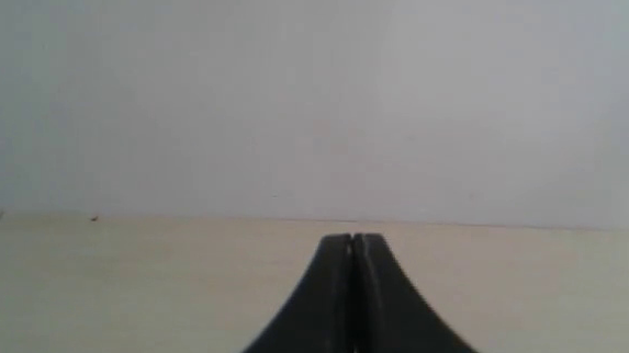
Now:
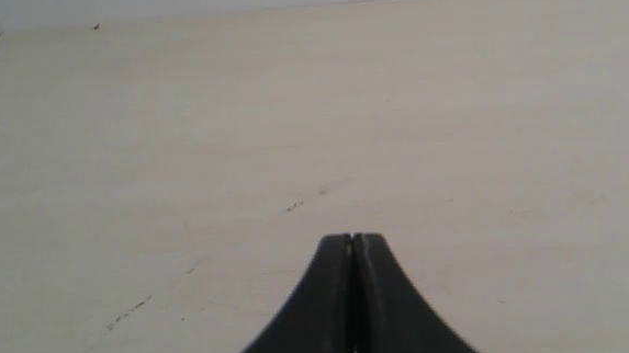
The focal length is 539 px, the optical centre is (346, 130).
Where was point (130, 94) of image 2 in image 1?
[114, 306]
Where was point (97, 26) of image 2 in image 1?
[95, 218]
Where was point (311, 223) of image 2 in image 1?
out of view
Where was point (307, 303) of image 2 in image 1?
on the gripper
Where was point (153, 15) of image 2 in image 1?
[151, 216]
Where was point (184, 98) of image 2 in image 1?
[167, 317]
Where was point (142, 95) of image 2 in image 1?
[125, 309]
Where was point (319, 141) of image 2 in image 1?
out of view
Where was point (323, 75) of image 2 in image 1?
hidden
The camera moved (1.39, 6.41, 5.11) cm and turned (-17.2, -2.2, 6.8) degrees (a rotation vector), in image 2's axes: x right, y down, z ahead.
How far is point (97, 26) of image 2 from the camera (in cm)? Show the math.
Same point in image 1: (95, 218)
Lens distortion: small
Corrected for the turn = (95, 218) rotated by (17.2, 2.2, -6.8) degrees = (125, 82)
Parallax in y = 82 − 26 = 56 px
Pixels from centre = 82 − 130 = -48 px
Depth = (focal length × move down − pixels from centre × move ahead) / parallax = (539 × 6.41 − (-48) × 5.11) / 56 = (3454.99 − (-245.28)) / 56 = 3700.27 / 56 = 66.1 cm
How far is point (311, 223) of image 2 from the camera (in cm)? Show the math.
Same point in image 1: out of view, so can't triangulate
Depth ≈ 36.4 cm
